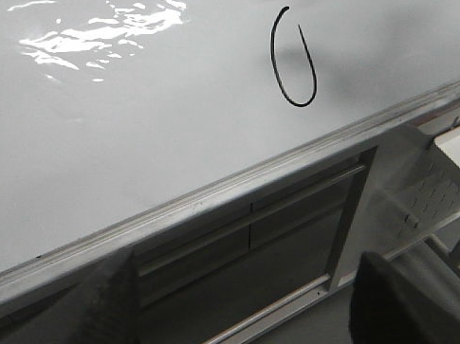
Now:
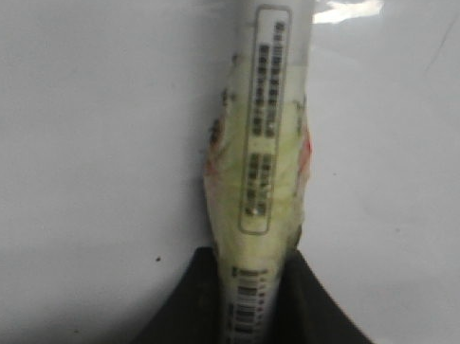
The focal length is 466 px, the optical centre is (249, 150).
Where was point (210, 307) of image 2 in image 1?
on the gripper
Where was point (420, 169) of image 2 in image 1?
[80, 93]
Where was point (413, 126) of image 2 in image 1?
[70, 74]
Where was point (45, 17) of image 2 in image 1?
out of view
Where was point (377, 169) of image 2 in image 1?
[59, 95]
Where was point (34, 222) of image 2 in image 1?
out of view
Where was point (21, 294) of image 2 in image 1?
out of view
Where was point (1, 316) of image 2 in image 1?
out of view
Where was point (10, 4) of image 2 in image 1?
out of view
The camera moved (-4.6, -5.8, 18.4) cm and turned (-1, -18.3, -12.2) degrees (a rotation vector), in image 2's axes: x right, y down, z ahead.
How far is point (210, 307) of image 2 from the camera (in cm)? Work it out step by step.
Match in image 1: it moves with the camera, so can't triangulate
Estimated depth ≈ 8.9 cm
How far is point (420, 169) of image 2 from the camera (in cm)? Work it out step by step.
Match in image 1: (80, 93)
Lens distortion: small
Without the rotation = (80, 93) rotated by (1, 18.3, 12.2) degrees = (250, 71)
Disparity in x = 250 - 420 = -170 px
Pixels from centre = 250 - 249 = 1 px
Depth = (focal length · move right - pixels from centre · move ahead) / disparity = (466 · (-4.6) - 1 · 18.4) / (-170) = (-2143.6 - 18.4) / (-170) = -2162 / (-170) = 12.7 cm
